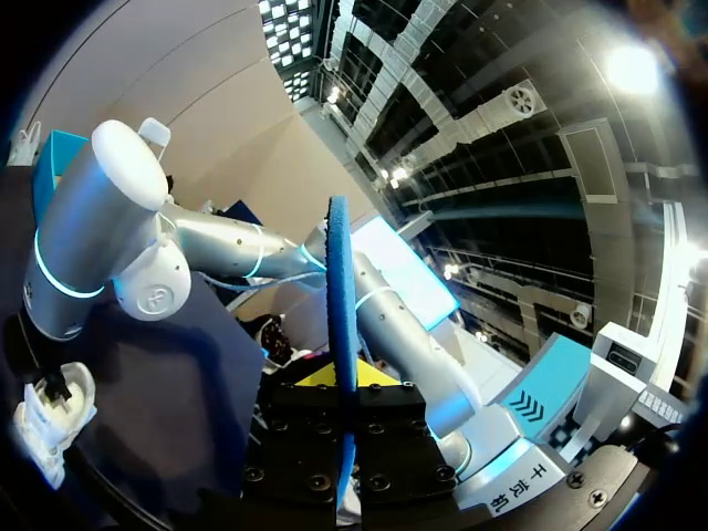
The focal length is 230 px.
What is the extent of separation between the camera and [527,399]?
53.80 inches

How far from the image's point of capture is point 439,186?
7.475m

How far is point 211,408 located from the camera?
457 millimetres

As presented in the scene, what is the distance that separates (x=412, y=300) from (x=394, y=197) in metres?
8.692

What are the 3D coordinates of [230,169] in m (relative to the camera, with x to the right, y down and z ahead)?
(-1.294, -1.078, 2.089)

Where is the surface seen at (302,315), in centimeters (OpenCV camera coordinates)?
(-44.2, 40.2, 203.6)

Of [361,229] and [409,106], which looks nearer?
[361,229]

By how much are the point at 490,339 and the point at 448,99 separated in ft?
29.200

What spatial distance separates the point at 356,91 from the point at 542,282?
9067mm

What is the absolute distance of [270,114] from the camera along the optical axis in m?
1.961

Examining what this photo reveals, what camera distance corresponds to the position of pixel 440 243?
9123 mm

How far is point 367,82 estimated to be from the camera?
6.063 meters

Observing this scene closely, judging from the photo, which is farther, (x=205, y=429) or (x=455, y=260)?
(x=455, y=260)

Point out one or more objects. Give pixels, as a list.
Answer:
- insole (340, 300)

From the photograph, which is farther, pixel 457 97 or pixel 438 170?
pixel 438 170

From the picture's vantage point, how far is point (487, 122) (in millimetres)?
3812

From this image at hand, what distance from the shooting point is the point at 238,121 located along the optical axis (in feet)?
5.970

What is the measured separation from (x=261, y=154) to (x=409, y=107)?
589.5 cm
